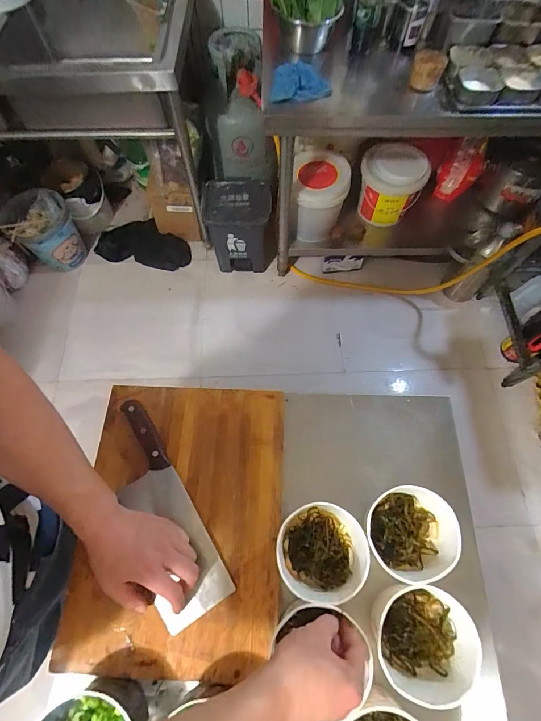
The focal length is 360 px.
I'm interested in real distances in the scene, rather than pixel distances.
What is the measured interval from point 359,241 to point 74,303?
4.437 ft

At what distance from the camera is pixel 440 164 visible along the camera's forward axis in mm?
1521

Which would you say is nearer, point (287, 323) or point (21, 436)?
point (21, 436)

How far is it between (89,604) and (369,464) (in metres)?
0.466

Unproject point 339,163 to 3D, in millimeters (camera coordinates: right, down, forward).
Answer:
(257, -734, 1324)

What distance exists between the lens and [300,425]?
24.30 inches

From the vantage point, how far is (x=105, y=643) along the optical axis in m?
0.484

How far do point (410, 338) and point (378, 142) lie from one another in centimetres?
77.2

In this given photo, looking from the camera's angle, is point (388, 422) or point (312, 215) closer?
point (388, 422)

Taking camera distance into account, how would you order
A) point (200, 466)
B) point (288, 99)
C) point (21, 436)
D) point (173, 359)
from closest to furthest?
point (21, 436), point (200, 466), point (288, 99), point (173, 359)

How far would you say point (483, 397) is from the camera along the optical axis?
143.9 centimetres

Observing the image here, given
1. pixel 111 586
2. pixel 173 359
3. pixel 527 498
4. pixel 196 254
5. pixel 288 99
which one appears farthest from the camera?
pixel 196 254

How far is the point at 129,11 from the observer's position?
1.157 m

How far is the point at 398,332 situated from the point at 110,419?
1.239m

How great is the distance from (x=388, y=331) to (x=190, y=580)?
127.8 centimetres

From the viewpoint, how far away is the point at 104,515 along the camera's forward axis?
1.509 feet

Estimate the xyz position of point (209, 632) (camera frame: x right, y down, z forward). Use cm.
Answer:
(-8.3, 37.3, 48.7)

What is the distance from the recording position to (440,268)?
5.085 feet

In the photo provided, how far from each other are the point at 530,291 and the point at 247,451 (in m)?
1.449

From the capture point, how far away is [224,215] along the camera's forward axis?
1.394 metres

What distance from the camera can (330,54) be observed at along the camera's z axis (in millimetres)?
1069

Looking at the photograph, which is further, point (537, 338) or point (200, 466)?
point (537, 338)

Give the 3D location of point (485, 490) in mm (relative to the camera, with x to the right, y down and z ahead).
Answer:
(815, 492, 1349)
